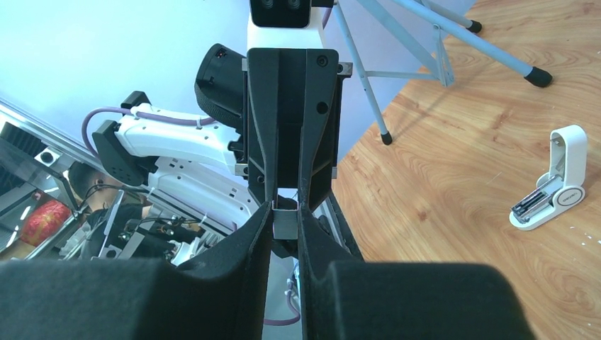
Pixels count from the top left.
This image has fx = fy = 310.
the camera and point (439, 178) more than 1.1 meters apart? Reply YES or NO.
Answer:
NO
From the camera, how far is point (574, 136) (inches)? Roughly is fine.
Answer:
That's 10 inches.
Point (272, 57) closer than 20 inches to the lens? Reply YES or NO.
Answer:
YES
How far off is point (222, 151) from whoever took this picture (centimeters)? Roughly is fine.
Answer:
Estimated at 36 centimeters.
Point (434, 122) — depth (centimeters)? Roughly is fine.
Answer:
54 centimeters, roughly.
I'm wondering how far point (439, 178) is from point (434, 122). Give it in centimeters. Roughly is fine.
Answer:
14 centimeters
